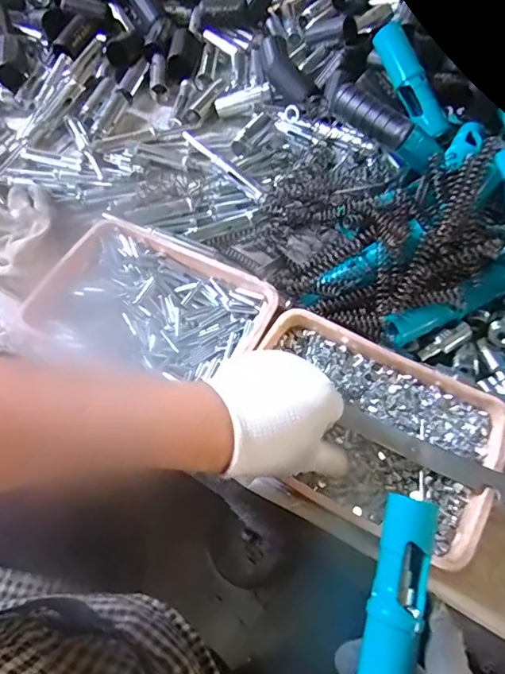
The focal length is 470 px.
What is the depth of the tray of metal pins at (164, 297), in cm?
43.1
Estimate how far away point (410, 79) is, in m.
0.466
